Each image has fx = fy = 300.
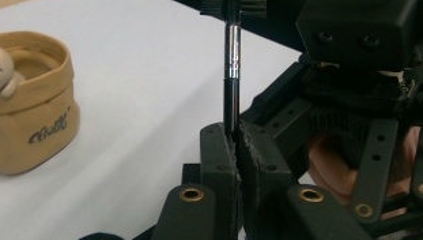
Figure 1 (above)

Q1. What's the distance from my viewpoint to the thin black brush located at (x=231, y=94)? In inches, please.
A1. approximately 3.8 inches

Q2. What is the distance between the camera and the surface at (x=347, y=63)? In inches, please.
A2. approximately 5.9 inches

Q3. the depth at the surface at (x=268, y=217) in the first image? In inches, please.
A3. approximately 2.9 inches

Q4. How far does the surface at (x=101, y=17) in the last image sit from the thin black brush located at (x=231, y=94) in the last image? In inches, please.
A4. approximately 15.4 inches

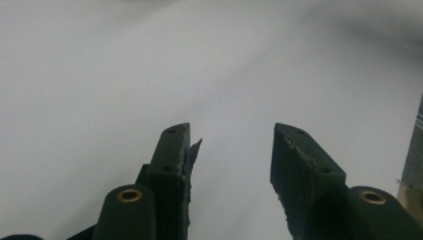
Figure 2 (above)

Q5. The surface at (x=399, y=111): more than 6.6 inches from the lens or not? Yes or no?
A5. yes

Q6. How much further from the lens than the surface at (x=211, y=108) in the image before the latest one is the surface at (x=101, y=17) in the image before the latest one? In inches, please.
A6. approximately 3.7 inches

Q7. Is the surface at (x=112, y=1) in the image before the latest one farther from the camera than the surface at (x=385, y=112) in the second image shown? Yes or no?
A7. yes

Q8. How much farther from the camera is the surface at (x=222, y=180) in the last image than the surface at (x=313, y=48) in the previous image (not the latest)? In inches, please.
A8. 1.2 inches

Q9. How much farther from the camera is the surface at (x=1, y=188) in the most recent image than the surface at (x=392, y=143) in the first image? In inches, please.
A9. 1.3 inches

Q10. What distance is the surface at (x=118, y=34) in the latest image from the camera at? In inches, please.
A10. approximately 9.7 inches

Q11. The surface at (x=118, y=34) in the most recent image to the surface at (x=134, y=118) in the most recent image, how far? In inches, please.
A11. approximately 3.4 inches

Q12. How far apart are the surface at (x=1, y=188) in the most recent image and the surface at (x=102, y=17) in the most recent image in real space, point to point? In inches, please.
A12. approximately 6.4 inches

